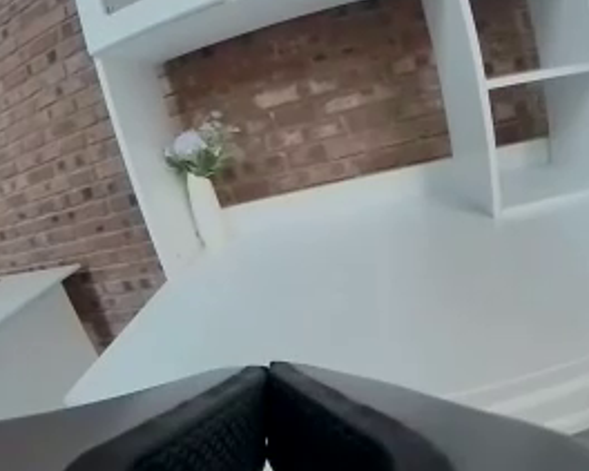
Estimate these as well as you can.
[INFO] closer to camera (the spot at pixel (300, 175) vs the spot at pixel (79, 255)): the spot at pixel (300, 175)
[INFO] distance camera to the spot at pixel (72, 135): 900mm
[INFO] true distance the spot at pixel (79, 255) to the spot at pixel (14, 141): 466mm
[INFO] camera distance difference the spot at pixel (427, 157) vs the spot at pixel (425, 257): 295mm
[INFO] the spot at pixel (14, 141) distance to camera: 921mm
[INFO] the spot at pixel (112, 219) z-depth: 996mm
